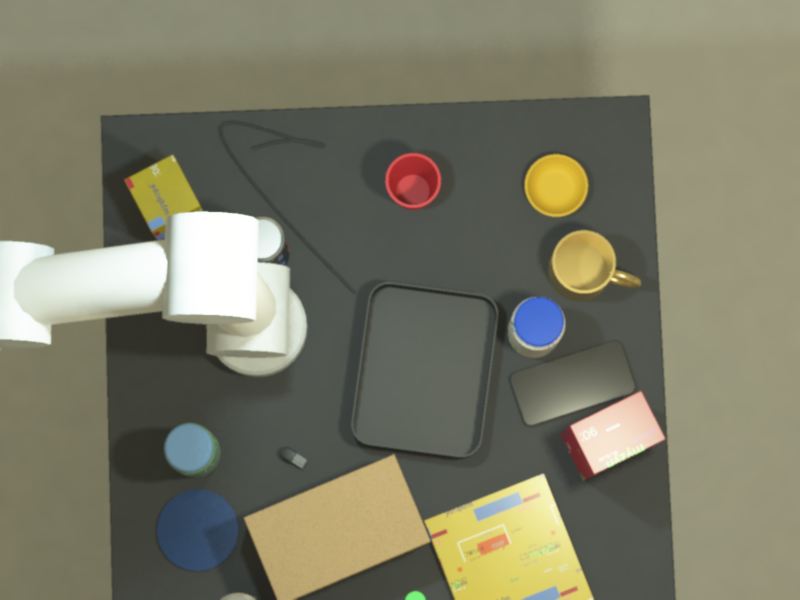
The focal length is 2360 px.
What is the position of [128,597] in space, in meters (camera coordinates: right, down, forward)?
(-0.326, 0.358, 2.834)

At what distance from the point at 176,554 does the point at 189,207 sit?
42.3cm

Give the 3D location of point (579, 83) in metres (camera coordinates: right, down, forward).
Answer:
(0.291, -0.351, 3.818)

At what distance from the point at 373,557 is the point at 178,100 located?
4.198 ft

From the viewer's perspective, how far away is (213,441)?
2.77 metres

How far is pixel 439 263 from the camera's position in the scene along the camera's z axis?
113.46 inches

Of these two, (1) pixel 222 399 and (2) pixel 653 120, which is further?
(2) pixel 653 120

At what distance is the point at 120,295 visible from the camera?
234.4 centimetres

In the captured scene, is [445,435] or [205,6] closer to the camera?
[445,435]

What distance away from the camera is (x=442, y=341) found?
2.87m

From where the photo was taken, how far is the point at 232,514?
2.84 meters

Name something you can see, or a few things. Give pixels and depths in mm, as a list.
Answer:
- jar (192, 450): 2749 mm
- tray (424, 370): 2863 mm

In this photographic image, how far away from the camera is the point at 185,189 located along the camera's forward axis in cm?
275.4

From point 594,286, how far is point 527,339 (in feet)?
0.54

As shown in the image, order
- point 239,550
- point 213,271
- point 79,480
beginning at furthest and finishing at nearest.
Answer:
point 79,480 → point 239,550 → point 213,271

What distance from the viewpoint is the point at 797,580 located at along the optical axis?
372.2 cm

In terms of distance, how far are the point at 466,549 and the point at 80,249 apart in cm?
119.1

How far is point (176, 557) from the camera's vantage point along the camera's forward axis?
9.302 ft
